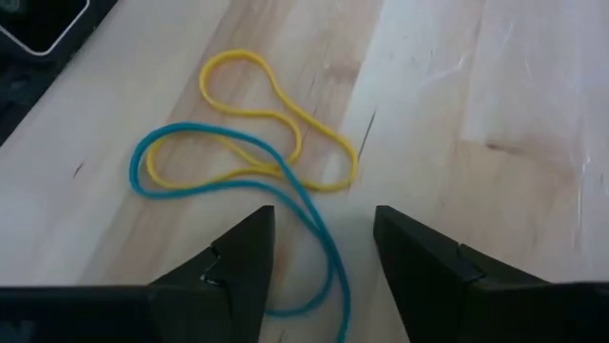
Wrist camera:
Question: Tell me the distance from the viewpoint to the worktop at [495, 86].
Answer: Around 12.8 centimeters

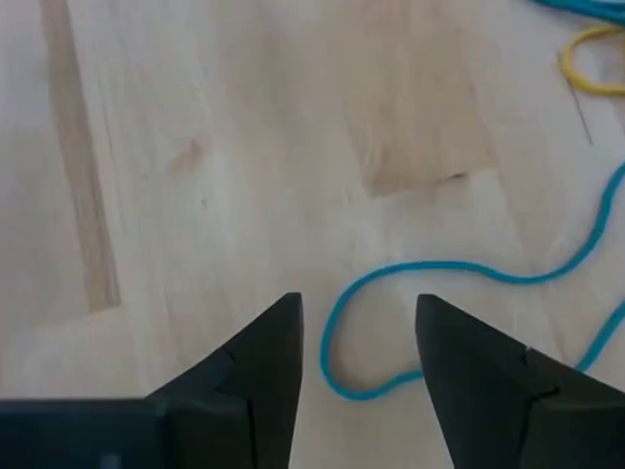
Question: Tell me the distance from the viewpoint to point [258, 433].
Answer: Around 6.2 centimeters

